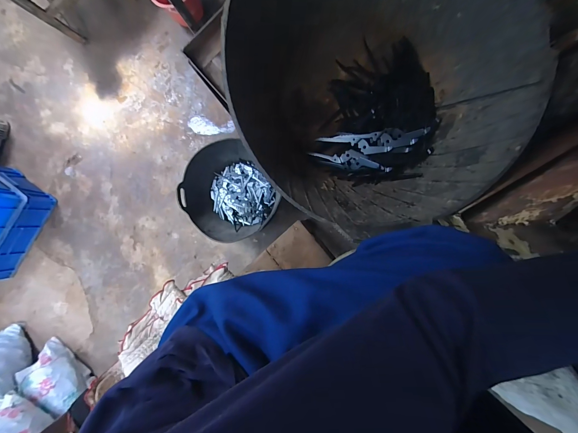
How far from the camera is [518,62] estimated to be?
345 mm

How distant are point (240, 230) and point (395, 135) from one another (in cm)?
78.6

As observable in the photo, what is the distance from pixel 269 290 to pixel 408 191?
0.30m

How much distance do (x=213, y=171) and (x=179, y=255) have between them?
1.533ft

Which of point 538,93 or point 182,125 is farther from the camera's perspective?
point 182,125

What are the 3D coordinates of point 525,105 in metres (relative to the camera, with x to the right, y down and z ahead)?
(0.324, -0.153, 0.346)

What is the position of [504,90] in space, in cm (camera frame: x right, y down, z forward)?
(31.6, -18.5, 37.1)

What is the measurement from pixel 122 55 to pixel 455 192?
5.478 feet

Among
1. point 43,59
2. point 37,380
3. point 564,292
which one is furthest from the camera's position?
point 43,59

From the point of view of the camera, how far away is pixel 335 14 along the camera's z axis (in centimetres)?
45.1

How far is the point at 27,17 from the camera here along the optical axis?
142.3 centimetres

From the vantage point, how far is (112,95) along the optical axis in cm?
134.0

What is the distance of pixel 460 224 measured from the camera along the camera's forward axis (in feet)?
1.22

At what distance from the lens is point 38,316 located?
1.46 meters

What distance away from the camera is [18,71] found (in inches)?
56.70

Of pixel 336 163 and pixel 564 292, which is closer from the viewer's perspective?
pixel 564 292

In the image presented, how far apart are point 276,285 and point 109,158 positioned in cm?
146.6

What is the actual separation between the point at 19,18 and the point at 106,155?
967 millimetres

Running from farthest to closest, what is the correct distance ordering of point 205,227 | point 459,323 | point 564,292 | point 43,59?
point 43,59 > point 205,227 > point 564,292 > point 459,323

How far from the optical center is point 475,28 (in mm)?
377

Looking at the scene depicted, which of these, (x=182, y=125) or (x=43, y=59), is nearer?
(x=182, y=125)

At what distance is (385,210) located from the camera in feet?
1.36

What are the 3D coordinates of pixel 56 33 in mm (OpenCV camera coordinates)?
(-1231, -969, 1339)
